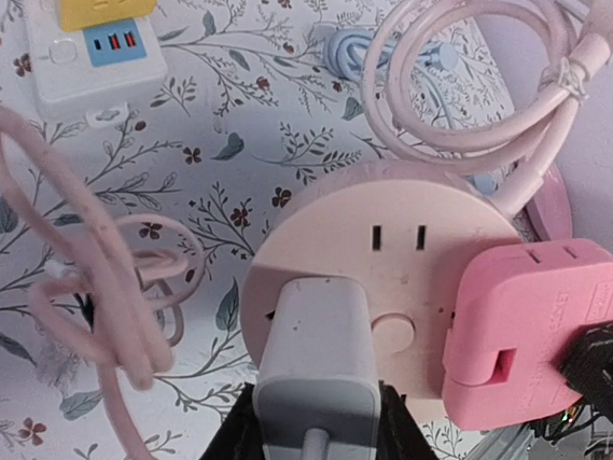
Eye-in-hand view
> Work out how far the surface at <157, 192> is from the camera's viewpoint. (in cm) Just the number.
20.4
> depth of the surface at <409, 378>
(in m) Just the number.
0.123
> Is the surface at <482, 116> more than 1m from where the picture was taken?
no
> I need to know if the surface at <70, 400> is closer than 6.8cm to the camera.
no
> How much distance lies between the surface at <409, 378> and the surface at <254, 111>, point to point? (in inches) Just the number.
8.1
